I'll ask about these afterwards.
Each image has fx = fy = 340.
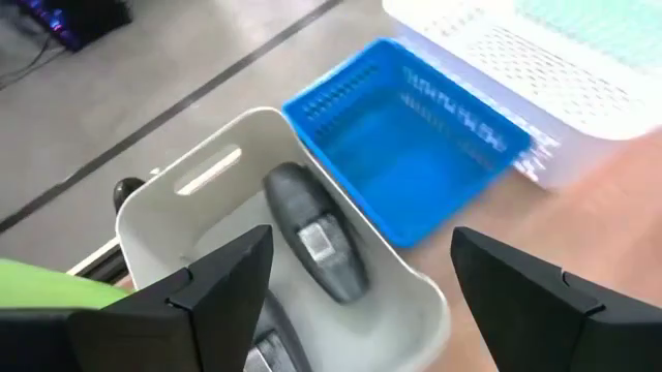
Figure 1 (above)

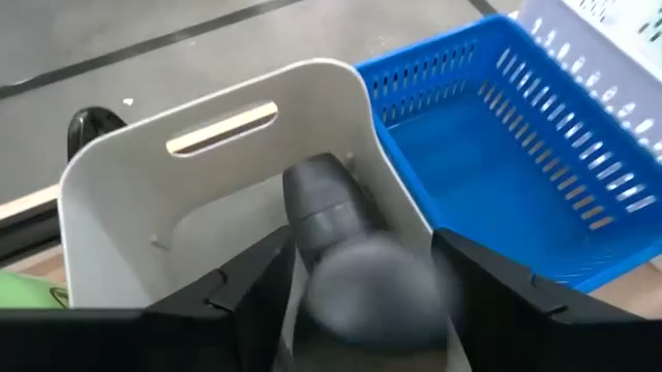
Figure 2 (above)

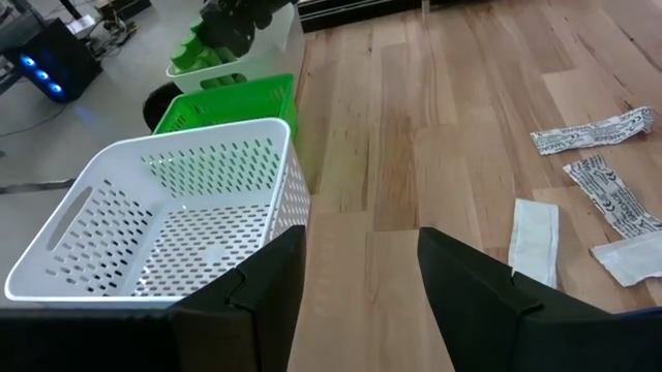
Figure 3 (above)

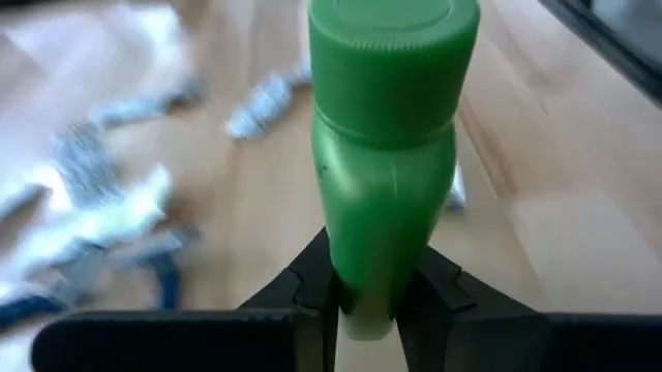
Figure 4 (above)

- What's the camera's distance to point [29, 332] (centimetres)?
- 14.3 cm
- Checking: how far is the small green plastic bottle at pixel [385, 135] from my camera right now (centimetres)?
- 4.6 cm
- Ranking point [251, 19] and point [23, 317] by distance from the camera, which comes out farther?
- point [251, 19]
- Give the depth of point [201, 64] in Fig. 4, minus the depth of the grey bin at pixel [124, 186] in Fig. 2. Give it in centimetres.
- 11.8 cm
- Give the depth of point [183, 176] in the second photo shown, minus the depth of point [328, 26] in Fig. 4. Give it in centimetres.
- 14.1 cm
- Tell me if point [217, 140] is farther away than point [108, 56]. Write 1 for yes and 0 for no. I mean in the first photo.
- 0
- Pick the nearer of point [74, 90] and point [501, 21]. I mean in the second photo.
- point [501, 21]
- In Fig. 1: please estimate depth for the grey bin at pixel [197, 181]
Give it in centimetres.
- 26.9 cm
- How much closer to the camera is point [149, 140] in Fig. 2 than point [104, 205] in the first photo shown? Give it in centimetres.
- 135.1 cm
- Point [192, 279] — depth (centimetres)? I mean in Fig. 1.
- 7.0 cm
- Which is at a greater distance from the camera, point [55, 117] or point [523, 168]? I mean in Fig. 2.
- point [55, 117]
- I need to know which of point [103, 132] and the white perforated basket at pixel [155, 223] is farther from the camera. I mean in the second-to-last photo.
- point [103, 132]
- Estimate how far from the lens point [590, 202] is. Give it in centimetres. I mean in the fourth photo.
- 14.2 cm
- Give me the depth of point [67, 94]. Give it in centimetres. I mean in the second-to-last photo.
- 279.3 cm
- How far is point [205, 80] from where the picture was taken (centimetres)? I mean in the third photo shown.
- 37.8 cm
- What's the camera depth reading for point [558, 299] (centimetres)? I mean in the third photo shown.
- 6.2 cm
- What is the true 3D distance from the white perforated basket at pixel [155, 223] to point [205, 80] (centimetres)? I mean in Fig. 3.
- 16.8 cm
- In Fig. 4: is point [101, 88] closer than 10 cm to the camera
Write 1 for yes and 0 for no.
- 0
